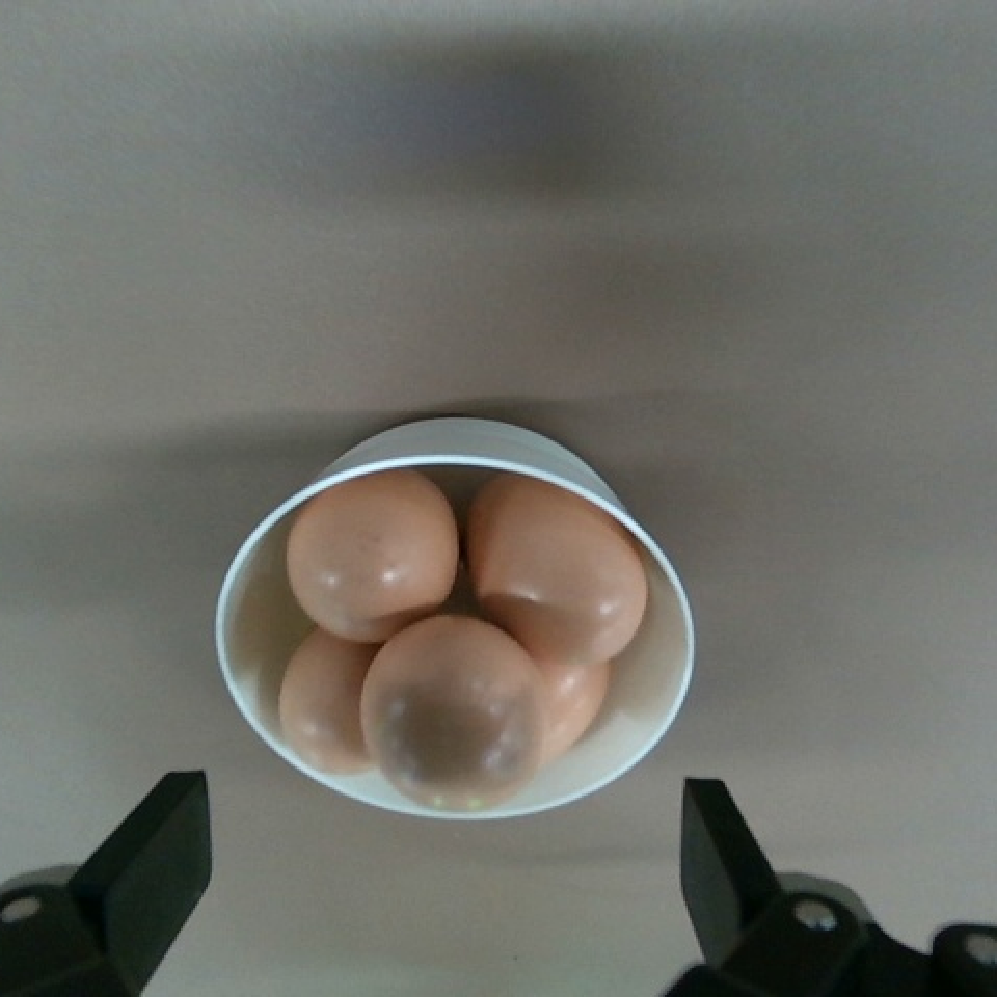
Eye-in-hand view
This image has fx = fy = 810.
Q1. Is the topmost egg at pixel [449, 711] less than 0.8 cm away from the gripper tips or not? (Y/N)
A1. N

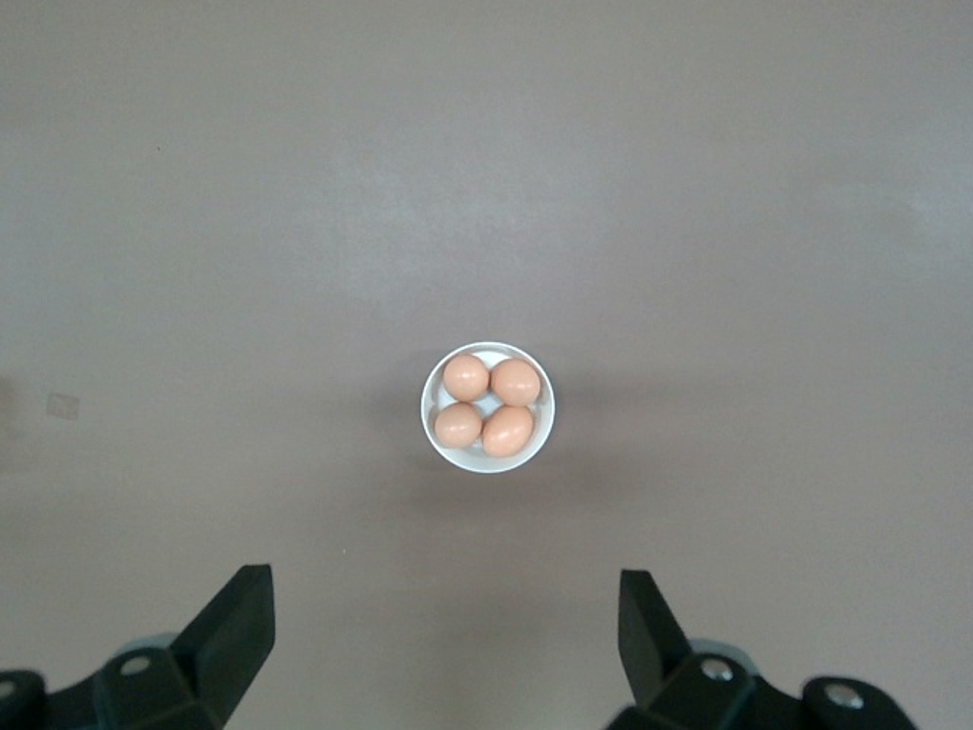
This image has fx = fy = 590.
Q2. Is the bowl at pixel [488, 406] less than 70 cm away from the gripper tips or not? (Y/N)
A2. Y

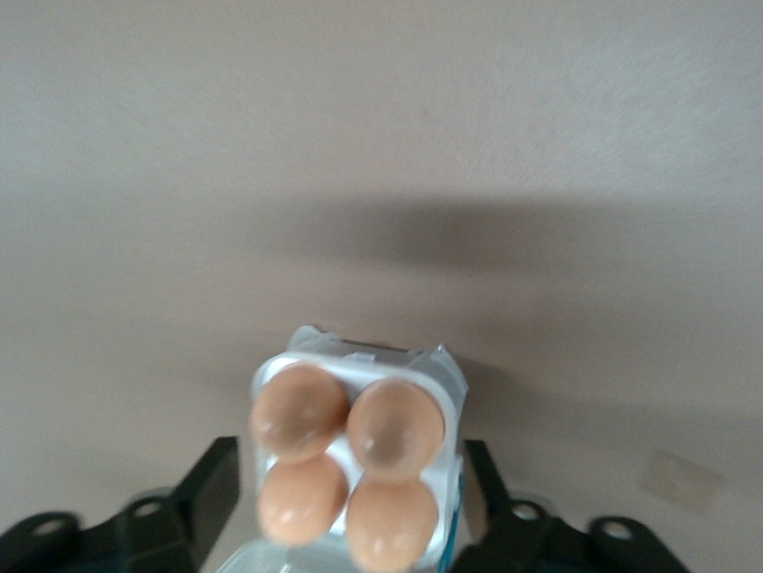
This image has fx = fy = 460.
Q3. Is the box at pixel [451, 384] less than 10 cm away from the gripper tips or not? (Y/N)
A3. Y

